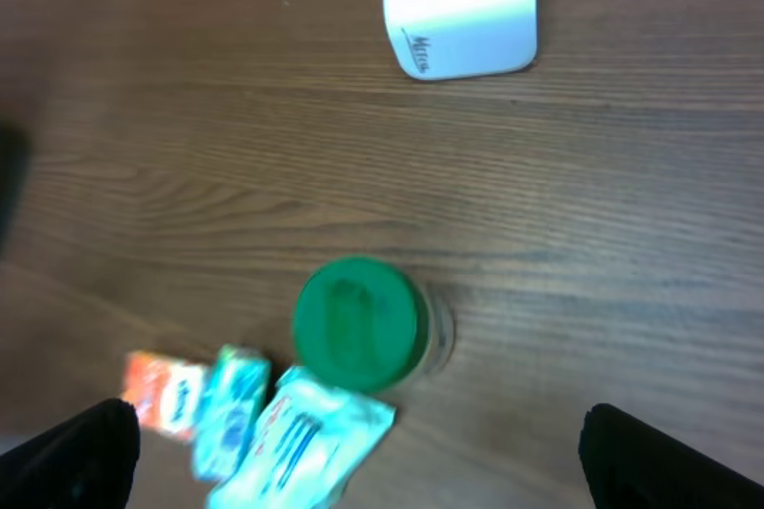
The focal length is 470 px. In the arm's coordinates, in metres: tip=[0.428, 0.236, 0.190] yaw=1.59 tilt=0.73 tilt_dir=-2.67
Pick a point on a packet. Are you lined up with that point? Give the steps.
Packet: pixel (324, 423)
Where the gripper would land if it went straight down: (483, 383)
Offset right in the picture: about -0.093 m
Offset up in the picture: about -0.025 m
Picture right, in the arm's axes = (cos(yaw), sin(yaw)) = (cos(1.59), sin(1.59)) = (-0.019, 1.000)
Picture up, in the arm's axes = (-sin(yaw), cos(yaw)) = (-1.000, -0.019)
Move = offset right * picture right + offset up * picture up = -0.093 * (-0.019, 1.000) + (-0.025) * (-1.000, -0.019) = (0.027, -0.093) m
Goal = tip + move = (0.428, 0.236) + (0.027, -0.093) = (0.455, 0.143) m
Distance to move = sqrt(0.027^2 + (-0.093)^2) = 0.097 m
Lined up (within 0.02 m)? 0.097 >= 0.02, so no
